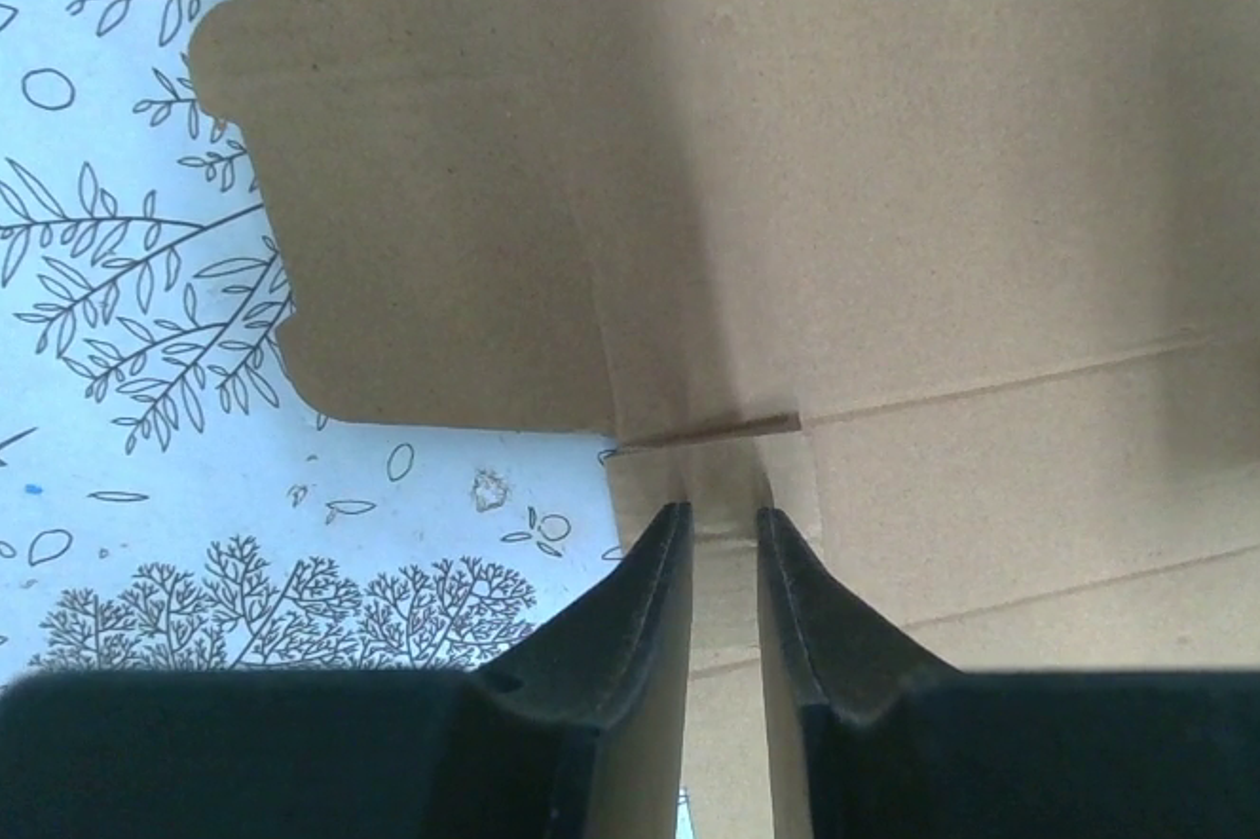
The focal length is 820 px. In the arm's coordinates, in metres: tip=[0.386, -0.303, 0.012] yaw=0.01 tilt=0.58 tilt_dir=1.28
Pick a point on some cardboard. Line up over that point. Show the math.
Cardboard: at (940, 211)
Spot straight below the gripper: (723, 511)
Offset right in the picture ≈ 0.039 m
Offset up in the picture ≈ 0.055 m
Picture right, in the arm's axes = (cos(yaw), sin(yaw)) = (cos(0.01), sin(0.01)) = (1.000, 0.010)
Picture up, in the arm's axes = (-sin(yaw), cos(yaw)) = (-0.010, 1.000)
Move = offset right × picture right + offset up × picture up = 0.039 × (1.000, 0.010) + 0.055 × (-0.010, 1.000) = (0.038, 0.055) m
Target = tip + move = (0.386, -0.303) + (0.038, 0.055) = (0.424, -0.248) m
Length of the move = √(0.038² + 0.055²) = 0.067 m
Lined up before the move (within 0.02 m)? 0.067 ≥ 0.02, so no
